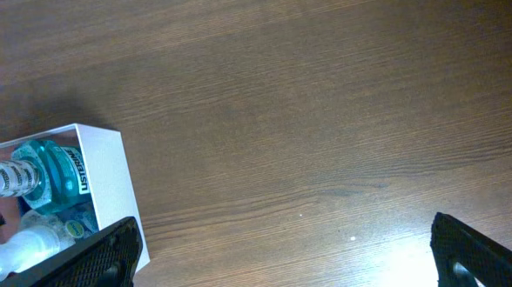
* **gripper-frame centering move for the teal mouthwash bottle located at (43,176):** left: 23 cm; down: 9 cm
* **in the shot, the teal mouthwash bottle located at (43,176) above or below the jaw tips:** above
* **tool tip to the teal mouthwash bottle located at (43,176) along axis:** 16 cm
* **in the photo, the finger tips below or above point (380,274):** above
